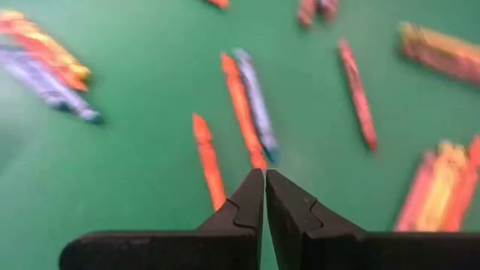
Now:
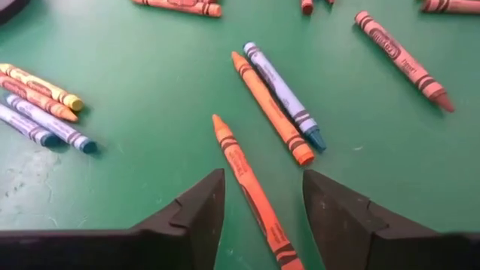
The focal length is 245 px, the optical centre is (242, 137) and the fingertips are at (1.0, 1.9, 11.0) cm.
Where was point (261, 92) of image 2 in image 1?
[240, 102]
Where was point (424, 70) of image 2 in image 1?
[368, 113]
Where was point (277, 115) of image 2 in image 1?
[247, 128]
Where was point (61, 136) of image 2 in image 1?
[71, 104]
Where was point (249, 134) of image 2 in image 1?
[223, 136]
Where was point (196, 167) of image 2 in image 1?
[176, 155]
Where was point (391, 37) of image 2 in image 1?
[356, 73]
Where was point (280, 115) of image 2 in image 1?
[250, 127]
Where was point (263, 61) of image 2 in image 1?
[248, 73]
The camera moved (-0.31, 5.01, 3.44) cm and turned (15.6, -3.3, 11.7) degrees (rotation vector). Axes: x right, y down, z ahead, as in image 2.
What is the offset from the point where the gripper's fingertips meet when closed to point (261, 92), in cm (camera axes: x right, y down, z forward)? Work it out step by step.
In image 1: (240, 102)
Lens distortion: small
With the camera's turn undone = (240, 102) rotated by (-15.6, 3.3, -11.7) degrees = (254, 168)
Shift in y = 168 − 92 = 76 px
Pixels from centre = 168 − 137 = 31 px
Depth = (focal length × move down − pixels from centre × move ahead) / shift = (245 × 5.01 − 31 × 3.44) / 76 = (1227.45 − 106.64) / 76 = 1120.81 / 76 = 14.7 cm
Right of the camera = (x − centre x) × depth / focal length = (261 − 242) × 14.7 / 245 = 1.1 cm
Down from the camera = (y − centre y) × depth / focal length = (92 − 137) × 14.7 / 245 = -2.7 cm
From the fingertips = (right, down, depth) − fingertips = (1.1, -2.7, 14.7) − (1.0, 1.9, 11.0) = (0.1, -4.6, 3.7) cm
Is that point where the fingertips would close? no
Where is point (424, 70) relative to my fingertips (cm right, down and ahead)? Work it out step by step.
In image 1: (368, 113)
Lens distortion: small
With the camera's turn undone = (368, 113) rotated by (-15.6, 3.3, -11.7) degrees = (385, 153)
Shift in y = 153 − 70 = 83 px
Pixels from centre = 153 − 137 = 16 px
Depth = (focal length × move down − pixels from centre × move ahead) / shift = (245 × 5.01 − 16 × 3.44) / 83 = (1227.45 − 55.04) / 83 = 1172.41 / 83 = 14.1 cm
Right of the camera ≈ 10.6 cm
Down from the camera ≈ -3.9 cm
From the fingertips = (right, down, depth) − fingertips = (10.6, -3.9, 14.1) − (1.0, 1.9, 11.0) = (9.6, -5.8, 3.1) cm
Is that point where the fingertips would close? no
